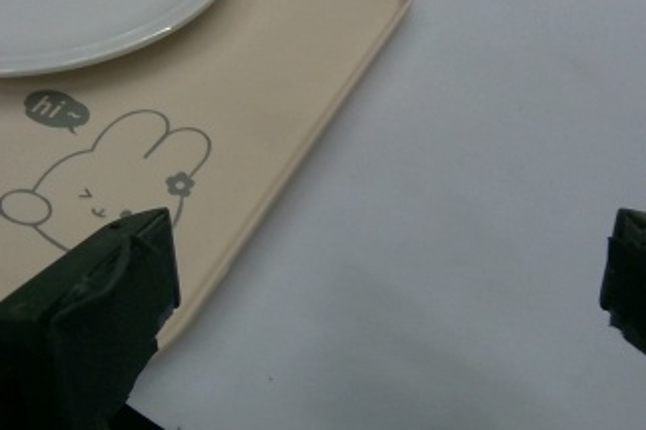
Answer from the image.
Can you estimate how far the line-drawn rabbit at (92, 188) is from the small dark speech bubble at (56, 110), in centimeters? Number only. 4.9
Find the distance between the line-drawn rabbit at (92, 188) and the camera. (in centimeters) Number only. 17.8
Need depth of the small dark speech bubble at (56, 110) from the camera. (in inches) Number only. 7.7
